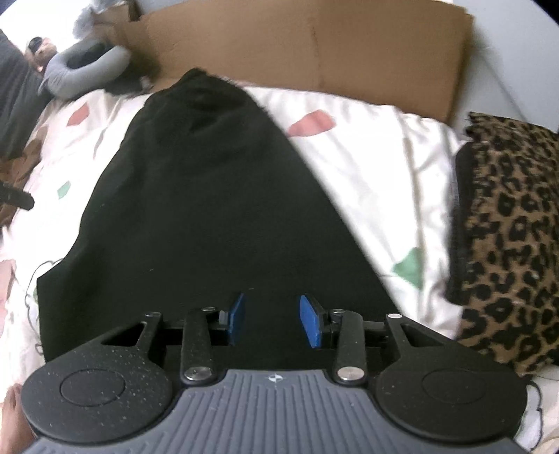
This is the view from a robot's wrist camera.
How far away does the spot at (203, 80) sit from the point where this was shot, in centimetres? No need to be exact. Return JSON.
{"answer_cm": 37}

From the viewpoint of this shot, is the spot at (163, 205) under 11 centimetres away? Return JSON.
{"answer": false}

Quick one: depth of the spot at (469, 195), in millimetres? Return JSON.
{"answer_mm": 212}

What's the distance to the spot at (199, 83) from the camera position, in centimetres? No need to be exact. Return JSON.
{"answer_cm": 36}

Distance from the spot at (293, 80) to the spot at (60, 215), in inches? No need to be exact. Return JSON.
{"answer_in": 19}

